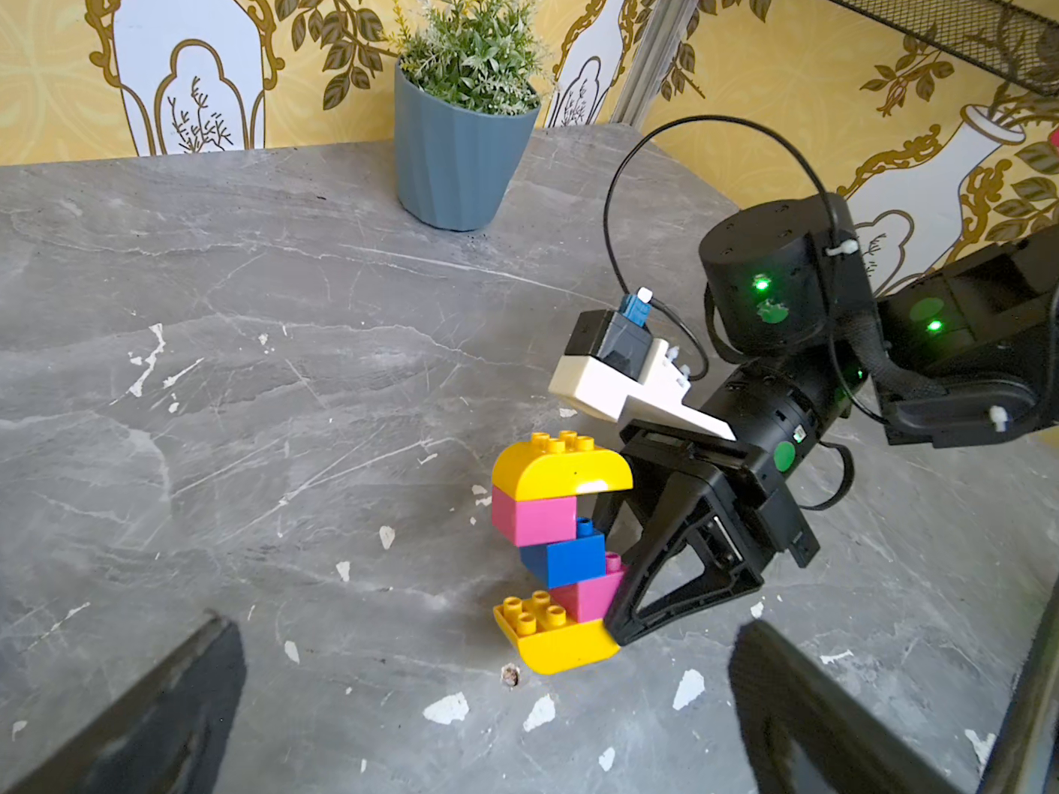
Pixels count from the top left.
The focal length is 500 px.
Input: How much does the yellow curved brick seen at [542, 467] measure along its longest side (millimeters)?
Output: 58 millimeters
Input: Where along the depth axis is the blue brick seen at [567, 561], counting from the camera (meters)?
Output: 0.231 meters
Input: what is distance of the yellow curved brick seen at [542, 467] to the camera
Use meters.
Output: 0.216 meters
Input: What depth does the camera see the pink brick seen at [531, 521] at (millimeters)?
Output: 219 millimeters
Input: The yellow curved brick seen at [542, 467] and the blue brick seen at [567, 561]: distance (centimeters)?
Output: 4.7 centimeters
